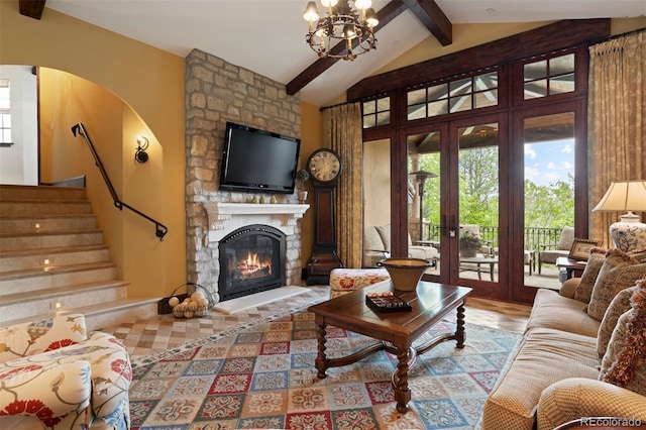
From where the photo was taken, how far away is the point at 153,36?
3398mm

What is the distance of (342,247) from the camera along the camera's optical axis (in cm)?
535

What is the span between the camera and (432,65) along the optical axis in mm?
4500

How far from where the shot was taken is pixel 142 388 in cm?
207

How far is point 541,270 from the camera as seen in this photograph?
3.86 meters

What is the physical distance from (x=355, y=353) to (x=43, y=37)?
3.75 metres

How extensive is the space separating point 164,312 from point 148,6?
310 centimetres

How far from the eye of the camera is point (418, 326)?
5.96ft

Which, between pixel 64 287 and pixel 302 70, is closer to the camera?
pixel 64 287

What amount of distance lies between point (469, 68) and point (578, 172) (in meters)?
1.83

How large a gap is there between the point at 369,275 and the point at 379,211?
1.98 metres

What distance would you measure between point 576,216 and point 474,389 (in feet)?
8.67

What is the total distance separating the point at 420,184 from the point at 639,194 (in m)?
2.44

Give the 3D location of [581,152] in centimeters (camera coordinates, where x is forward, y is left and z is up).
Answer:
(353, -284, 68)

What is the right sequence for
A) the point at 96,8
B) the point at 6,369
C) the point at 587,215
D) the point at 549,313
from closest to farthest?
1. the point at 6,369
2. the point at 549,313
3. the point at 96,8
4. the point at 587,215

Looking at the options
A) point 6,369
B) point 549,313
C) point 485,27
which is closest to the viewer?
point 6,369

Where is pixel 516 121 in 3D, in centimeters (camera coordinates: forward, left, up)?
(393, -236, 114)

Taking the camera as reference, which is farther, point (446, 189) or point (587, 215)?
point (446, 189)

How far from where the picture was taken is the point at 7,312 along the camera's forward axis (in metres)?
2.78

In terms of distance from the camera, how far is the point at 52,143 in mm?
5062

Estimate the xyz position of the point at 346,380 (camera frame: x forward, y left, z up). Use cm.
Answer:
(215, -16, -111)

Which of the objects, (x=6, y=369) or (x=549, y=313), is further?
(x=549, y=313)

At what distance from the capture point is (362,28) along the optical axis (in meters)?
2.45
